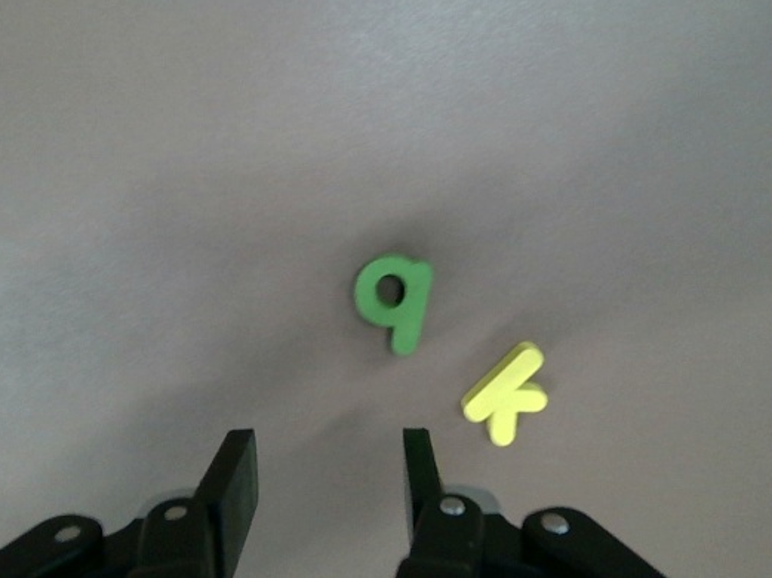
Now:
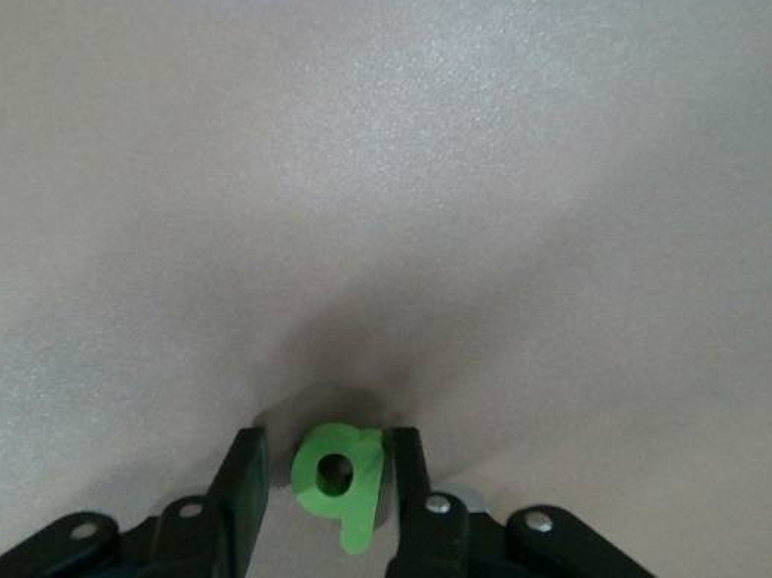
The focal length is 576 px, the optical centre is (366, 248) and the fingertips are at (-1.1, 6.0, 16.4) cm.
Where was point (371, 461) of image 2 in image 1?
[419, 282]
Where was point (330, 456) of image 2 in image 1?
[385, 277]
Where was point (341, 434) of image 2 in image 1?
[393, 263]
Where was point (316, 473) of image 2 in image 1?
[374, 290]
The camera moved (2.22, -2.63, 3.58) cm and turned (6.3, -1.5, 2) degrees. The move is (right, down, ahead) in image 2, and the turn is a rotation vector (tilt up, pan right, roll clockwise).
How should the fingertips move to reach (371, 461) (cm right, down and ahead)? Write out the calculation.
Same point in image 1: (419, 282)
Lens distortion: small
With the camera's turn undone = (419, 282) rotated by (-6.3, 1.5, -2) degrees = (437, 344)
Shift in y = 344 - 461 = -117 px
Pixels from centre = 344 - 248 = 96 px
Depth = (focal length × move down - pixels from centre × move ahead) / shift = (576 × (-2.63) - 96 × 3.58) / (-117) = (-1514.88 - 343.68) / (-117) = -1858.56 / (-117) = 15.9 cm
Right of the camera = (x - centre x) × depth / focal length = (371 - 366) × 15.9 / 576 = 0.1 cm
Down from the camera = (y - centre y) × depth / focal length = (461 - 248) × 15.9 / 576 = 5.9 cm
From the fingertips = (right, down, depth) - fingertips = (0.1, 5.9, 15.9) - (-1.1, 6.0, 16.4) = (1.2, -0.1, -0.5) cm
Would closing now pinch that exact spot? yes
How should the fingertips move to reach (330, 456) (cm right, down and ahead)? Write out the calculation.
Same point in image 1: (385, 277)
Lens distortion: small
With the camera's turn undone = (385, 277) rotated by (-6.3, 1.5, -2) degrees = (403, 340)
Shift in y = 340 - 456 = -116 px
Pixels from centre = 340 - 248 = 92 px
Depth = (focal length × move down - pixels from centre × move ahead) / shift = (576 × (-2.63) - 92 × 3.58) / (-116) = (-1514.88 - 329.36) / (-116) = -1844.24 / (-116) = 15.9 cm
Right of the camera = (x - centre x) × depth / focal length = (330 - 366) × 15.9 / 576 = -1.0 cm
Down from the camera = (y - centre y) × depth / focal length = (456 - 248) × 15.9 / 576 = 5.7 cm
From the fingertips = (right, down, depth) - fingertips = (-1.0, 5.7, 15.9) - (-1.1, 6.0, 16.4) = (0.1, -0.3, -0.5) cm
Would closing now pinch that exact spot? yes
